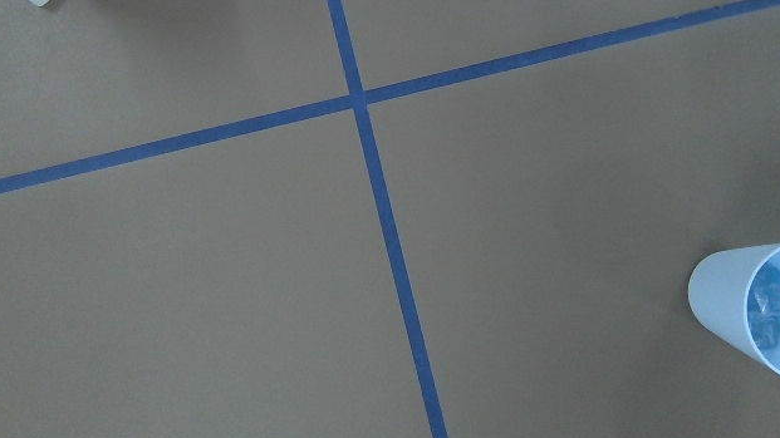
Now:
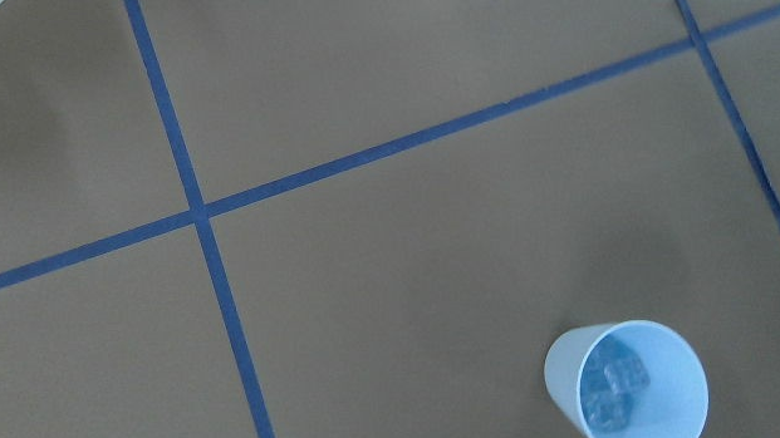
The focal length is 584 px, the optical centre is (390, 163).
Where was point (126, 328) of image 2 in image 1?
[284, 199]
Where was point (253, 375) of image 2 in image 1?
[399, 258]
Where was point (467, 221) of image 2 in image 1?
[623, 134]
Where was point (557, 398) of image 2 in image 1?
[701, 313]
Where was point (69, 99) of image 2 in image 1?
out of view
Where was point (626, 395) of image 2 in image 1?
[776, 318]
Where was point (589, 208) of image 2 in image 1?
[752, 135]
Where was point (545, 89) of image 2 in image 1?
[720, 6]
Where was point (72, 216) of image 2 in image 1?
[239, 90]
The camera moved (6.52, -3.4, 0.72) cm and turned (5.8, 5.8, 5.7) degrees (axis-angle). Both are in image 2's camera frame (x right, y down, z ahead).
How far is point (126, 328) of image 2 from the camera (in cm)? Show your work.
In image 1: (284, 199)
Lens distortion: small
With the camera's turn undone = (284, 199) rotated by (-5.8, -5.8, -5.7) degrees = (227, 274)
Disparity in x = 227 − 126 = 101 px
Pixels from centre = 227 − 390 = -163 px
Depth = (focal length × move right − pixels from centre × move ahead) / disparity = (584 × 6.52 − (-163) × 0.72) / 101 = (3807.68 − (-117.36)) / 101 = 3925.04 / 101 = 38.9 cm
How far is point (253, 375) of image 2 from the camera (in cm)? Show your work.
In image 1: (399, 258)
Lens distortion: small
With the camera's turn undone = (399, 258) rotated by (-5.8, -5.8, -5.7) degrees = (352, 322)
Disparity in x = 352 − 253 = 99 px
Pixels from centre = 352 − 390 = -38 px
Depth = (focal length × move right − pixels from centre × move ahead) / disparity = (584 × 6.52 − (-38) × 0.72) / 99 = (3807.68 − (-27.36)) / 99 = 3835.04 / 99 = 38.7 cm
